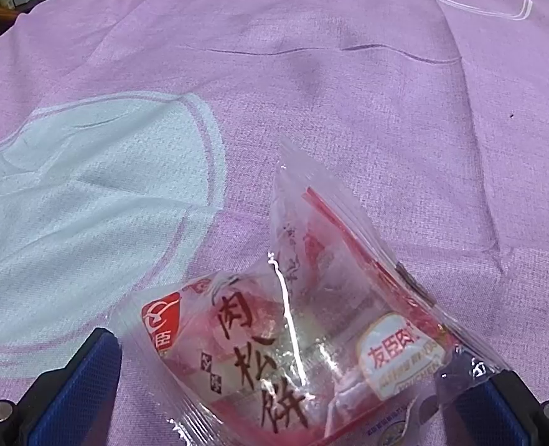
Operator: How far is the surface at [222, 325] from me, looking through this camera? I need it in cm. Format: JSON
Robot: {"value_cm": 7.6}
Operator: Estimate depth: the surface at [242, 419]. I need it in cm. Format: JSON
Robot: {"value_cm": 6.8}
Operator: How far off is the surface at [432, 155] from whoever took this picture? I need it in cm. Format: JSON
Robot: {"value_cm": 15.1}
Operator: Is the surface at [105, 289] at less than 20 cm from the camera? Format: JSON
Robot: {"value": true}
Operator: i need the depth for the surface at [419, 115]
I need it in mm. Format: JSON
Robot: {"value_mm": 166}
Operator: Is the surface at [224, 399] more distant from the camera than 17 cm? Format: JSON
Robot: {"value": false}
